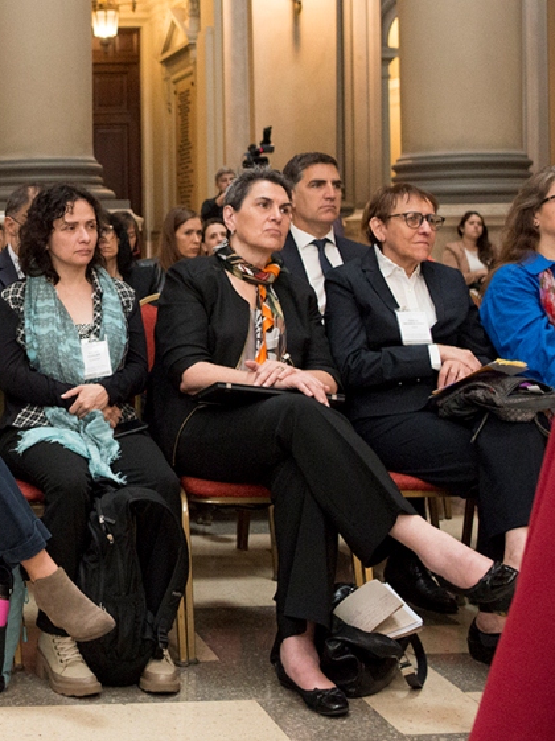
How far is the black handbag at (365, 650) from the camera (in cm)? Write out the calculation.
Edge pixels: (375, 579), (374, 694)
Real size ≈ 31.3 cm
Size in the image = √((375 − 374)² + (694 − 579)²) = 115 px
Focal length ≈ 1390 px
Depth = focal length × real size ÷ size in the image = 1390 × 31.3 ÷ 115 = 378.3 cm
